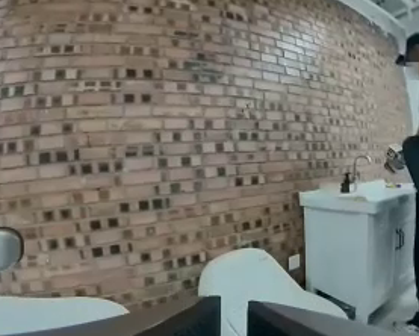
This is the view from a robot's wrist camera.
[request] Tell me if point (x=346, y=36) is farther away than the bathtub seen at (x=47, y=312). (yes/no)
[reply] Yes.
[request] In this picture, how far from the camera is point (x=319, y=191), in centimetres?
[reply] Looks like 135.6 cm.
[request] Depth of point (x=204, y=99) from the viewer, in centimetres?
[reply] 115.6 cm or so.
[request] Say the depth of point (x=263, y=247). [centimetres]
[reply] That's 124.5 cm.
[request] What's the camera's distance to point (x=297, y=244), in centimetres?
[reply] It's 133.6 cm away.
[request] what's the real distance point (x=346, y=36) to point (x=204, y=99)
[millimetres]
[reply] Just about 1518 mm.
